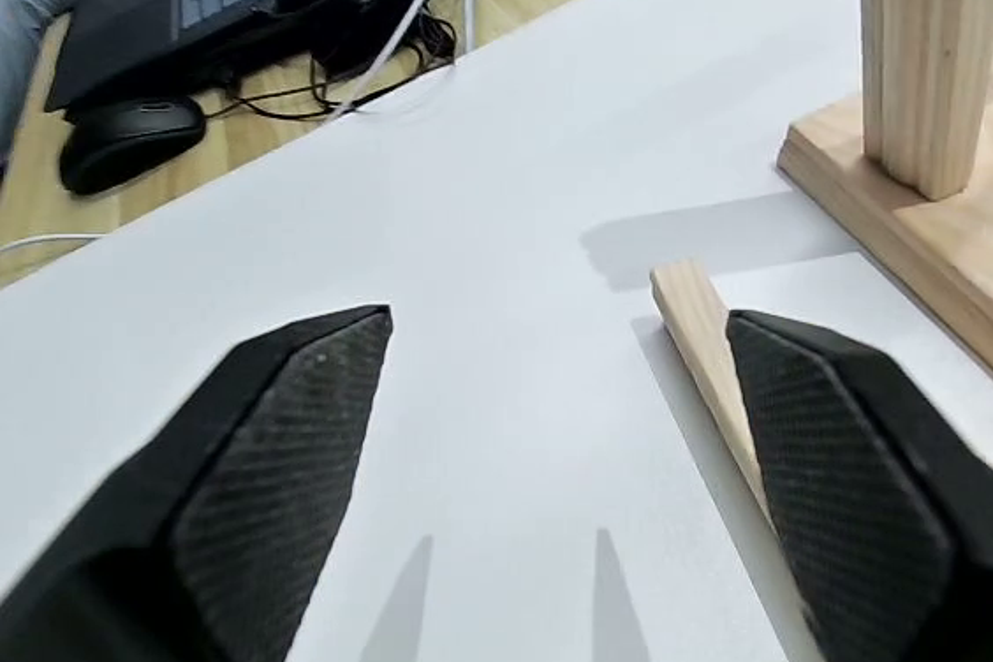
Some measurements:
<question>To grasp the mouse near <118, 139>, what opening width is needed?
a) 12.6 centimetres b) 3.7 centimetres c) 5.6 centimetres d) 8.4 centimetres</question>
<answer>c) 5.6 centimetres</answer>
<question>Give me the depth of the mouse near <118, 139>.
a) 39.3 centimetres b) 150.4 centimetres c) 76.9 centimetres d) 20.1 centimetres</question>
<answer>a) 39.3 centimetres</answer>
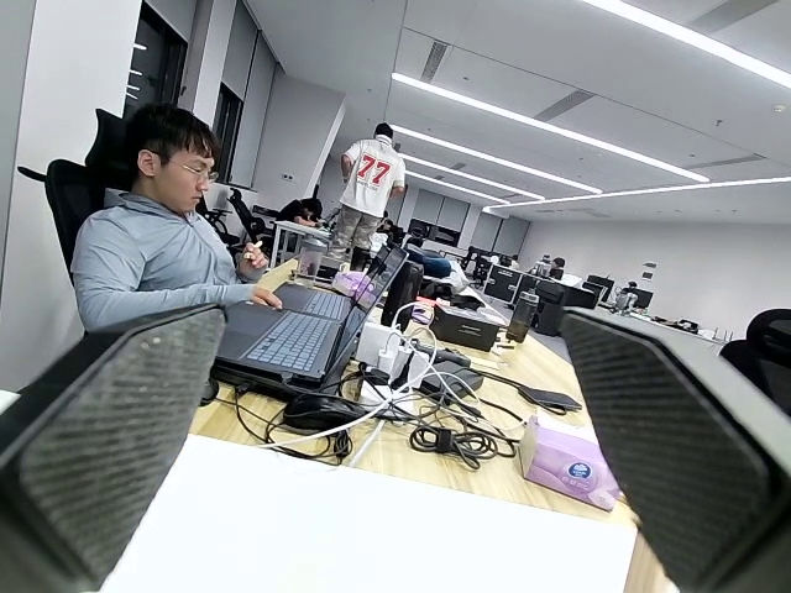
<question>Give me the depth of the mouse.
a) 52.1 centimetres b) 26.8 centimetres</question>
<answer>a) 52.1 centimetres</answer>
